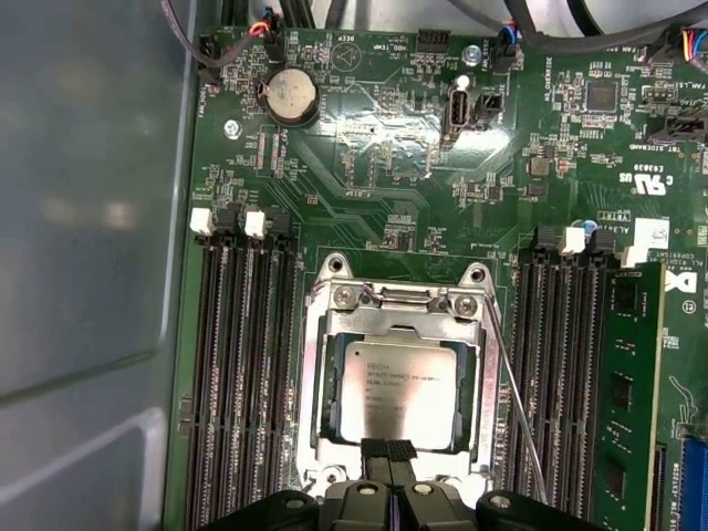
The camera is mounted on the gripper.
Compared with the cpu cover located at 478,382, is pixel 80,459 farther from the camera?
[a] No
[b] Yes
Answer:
a
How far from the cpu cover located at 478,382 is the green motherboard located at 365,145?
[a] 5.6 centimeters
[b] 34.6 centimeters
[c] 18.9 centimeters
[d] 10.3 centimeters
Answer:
d
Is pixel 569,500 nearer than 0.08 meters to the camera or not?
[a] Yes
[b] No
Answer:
b
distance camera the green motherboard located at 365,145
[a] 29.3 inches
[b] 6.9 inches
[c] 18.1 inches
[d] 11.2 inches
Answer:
b
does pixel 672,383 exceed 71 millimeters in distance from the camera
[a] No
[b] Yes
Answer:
b
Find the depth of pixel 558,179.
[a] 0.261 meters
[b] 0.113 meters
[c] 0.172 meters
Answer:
c
